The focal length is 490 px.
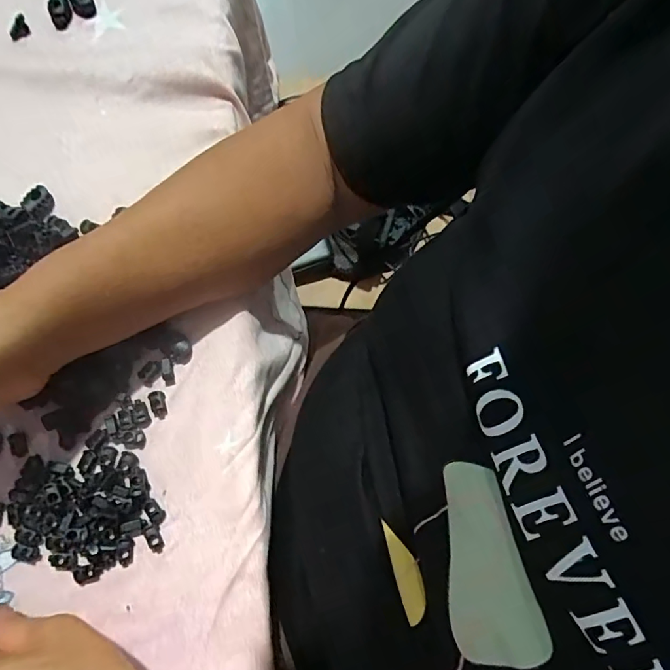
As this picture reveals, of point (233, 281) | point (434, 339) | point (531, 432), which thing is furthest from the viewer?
point (233, 281)

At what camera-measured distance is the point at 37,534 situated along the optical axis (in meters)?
0.27

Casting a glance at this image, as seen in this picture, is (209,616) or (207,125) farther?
(207,125)

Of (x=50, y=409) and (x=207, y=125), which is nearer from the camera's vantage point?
(x=50, y=409)

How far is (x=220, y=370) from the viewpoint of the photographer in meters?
0.32

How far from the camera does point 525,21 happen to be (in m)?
0.23

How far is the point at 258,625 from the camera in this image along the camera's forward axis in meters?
0.28

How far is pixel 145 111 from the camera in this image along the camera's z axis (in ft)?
1.26

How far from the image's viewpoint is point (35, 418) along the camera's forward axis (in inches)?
11.70

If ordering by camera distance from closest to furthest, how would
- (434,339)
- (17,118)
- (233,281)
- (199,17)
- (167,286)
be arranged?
(434,339) < (167,286) < (233,281) < (17,118) < (199,17)

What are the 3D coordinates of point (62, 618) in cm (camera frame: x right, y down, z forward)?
(-14.0, 14.6, 22.4)

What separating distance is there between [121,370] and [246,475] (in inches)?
4.35

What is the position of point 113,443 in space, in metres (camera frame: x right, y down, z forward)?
(-0.144, 0.070, 0.299)

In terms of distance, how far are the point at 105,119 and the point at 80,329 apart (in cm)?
20.4

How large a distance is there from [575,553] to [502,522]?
0.088ft

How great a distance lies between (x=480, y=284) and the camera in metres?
0.23

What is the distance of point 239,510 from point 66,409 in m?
0.13

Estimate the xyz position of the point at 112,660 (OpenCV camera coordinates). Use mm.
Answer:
(-106, 155, 208)

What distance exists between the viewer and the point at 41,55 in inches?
15.24

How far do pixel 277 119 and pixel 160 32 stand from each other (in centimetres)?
15.5

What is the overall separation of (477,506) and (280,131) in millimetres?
249

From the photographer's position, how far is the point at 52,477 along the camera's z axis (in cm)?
28.2

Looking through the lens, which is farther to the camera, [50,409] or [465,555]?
[50,409]
